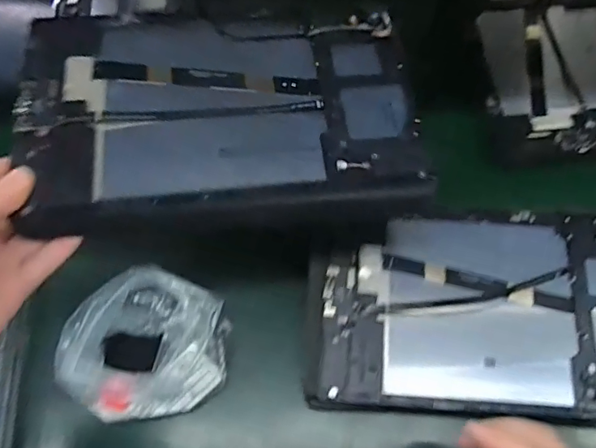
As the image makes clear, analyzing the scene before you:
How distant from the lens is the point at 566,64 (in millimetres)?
514

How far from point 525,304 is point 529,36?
0.994 ft

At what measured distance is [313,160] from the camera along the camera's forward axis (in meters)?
0.313

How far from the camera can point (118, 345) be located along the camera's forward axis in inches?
16.82

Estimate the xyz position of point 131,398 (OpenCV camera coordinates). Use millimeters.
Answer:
(-121, 128, 382)

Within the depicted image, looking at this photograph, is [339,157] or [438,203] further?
[438,203]

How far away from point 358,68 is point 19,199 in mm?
219

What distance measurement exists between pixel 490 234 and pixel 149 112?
0.261 metres

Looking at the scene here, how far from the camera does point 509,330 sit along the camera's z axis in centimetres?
37.1

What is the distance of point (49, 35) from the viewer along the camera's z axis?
1.150ft

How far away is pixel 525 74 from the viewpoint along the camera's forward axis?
50.3 cm

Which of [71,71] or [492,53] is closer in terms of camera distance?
[71,71]

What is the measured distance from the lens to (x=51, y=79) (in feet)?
1.088

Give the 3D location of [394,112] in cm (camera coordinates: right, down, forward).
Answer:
(6.2, -7.1, 33.4)

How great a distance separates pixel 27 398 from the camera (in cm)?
43.0

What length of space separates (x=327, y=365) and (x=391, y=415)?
0.235 ft

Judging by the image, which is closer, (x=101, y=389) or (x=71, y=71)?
(x=71, y=71)

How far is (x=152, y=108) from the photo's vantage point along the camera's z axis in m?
0.330

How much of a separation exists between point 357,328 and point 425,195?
116 millimetres

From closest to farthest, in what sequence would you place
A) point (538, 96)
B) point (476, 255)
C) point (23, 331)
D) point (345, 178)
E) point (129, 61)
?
point (345, 178) → point (129, 61) → point (476, 255) → point (23, 331) → point (538, 96)

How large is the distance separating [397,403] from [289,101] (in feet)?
0.698

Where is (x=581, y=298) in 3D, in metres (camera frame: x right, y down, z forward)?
(0.207, 0.054, 0.371)

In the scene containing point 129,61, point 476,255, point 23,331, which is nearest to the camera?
point 129,61
